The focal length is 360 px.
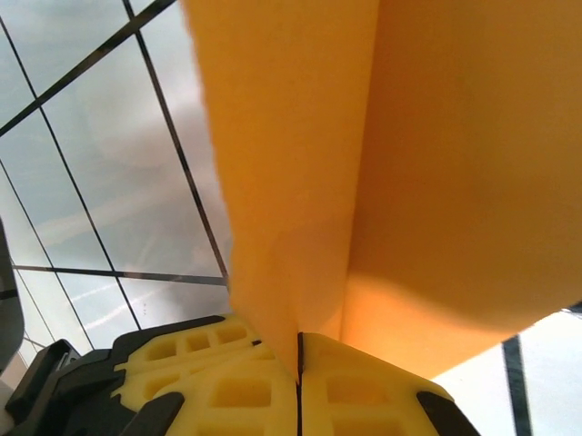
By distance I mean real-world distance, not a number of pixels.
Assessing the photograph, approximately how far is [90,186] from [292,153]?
0.487 feet

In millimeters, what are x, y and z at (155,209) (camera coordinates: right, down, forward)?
(-60, -6, 159)

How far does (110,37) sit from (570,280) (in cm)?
16.1

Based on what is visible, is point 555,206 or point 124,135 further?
point 124,135

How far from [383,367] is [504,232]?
40 mm

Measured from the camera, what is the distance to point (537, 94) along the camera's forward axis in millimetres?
66

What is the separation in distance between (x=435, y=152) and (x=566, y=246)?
0.108 feet

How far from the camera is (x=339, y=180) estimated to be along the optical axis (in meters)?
0.09

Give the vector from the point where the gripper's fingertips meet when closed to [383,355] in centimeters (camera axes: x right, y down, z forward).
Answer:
(2.7, 0.7, 1.8)

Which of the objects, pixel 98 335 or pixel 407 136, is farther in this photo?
pixel 98 335

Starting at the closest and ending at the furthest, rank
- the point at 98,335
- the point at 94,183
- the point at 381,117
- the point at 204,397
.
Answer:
the point at 204,397
the point at 381,117
the point at 94,183
the point at 98,335

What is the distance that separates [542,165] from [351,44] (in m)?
0.05

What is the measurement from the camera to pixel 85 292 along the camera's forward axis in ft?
0.82

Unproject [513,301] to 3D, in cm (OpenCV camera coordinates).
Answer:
(5.2, 1.9, 8.4)

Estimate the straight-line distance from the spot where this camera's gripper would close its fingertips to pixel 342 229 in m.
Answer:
0.04

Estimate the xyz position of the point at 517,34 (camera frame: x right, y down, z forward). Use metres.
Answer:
(0.042, -0.034, 0.065)

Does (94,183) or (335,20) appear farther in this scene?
(94,183)

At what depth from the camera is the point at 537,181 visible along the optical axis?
72 millimetres

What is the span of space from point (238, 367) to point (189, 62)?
0.09 m

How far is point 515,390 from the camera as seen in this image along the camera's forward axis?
0.305 feet

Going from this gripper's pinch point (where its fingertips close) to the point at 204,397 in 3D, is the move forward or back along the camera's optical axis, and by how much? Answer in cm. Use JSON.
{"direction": "back", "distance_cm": 3.0}

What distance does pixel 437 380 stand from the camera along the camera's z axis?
0.11m

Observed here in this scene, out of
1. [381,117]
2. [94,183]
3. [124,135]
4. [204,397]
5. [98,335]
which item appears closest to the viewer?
[204,397]

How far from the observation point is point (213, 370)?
0.235 feet

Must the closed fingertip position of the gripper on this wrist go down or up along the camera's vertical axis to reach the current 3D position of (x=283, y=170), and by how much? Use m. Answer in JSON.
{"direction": "up", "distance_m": 0.046}

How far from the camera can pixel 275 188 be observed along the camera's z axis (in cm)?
8.3

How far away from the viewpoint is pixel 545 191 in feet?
0.23
